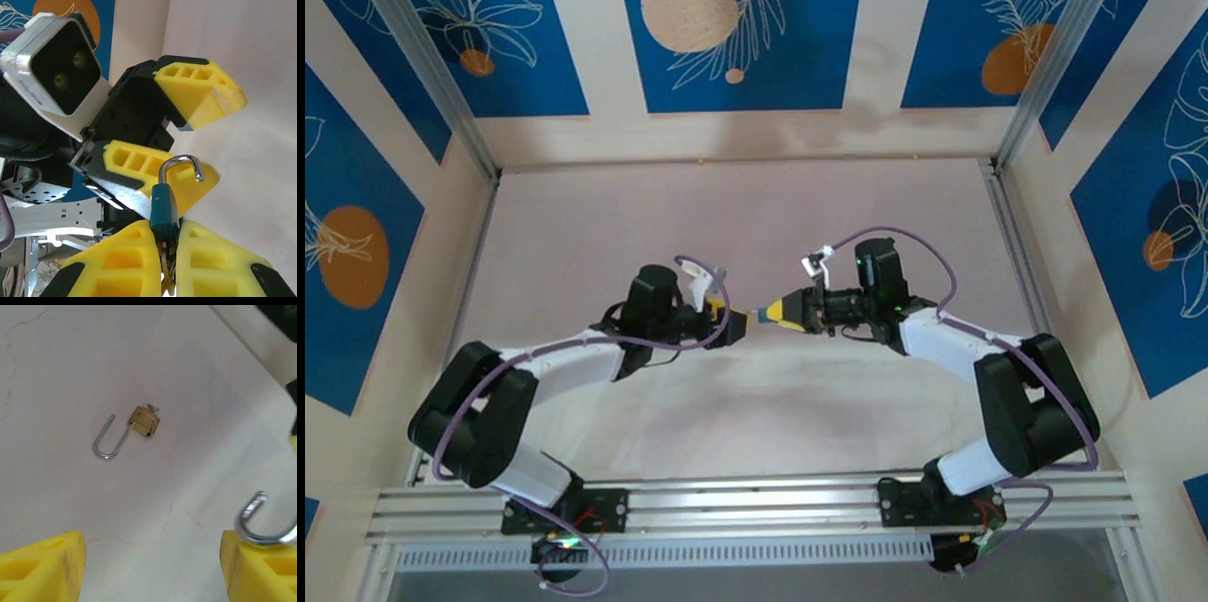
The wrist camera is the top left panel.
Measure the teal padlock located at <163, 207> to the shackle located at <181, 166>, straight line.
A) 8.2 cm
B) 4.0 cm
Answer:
B) 4.0 cm
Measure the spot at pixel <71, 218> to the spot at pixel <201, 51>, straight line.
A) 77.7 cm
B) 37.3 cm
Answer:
B) 37.3 cm
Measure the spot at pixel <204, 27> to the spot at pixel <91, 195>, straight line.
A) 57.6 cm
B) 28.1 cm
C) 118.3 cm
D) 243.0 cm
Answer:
A) 57.6 cm
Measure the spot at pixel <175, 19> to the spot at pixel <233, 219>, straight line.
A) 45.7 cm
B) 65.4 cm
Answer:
A) 45.7 cm
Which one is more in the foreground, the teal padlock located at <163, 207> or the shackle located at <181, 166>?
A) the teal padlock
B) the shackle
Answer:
A) the teal padlock
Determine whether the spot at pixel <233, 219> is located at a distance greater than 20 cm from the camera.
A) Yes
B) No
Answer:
A) Yes
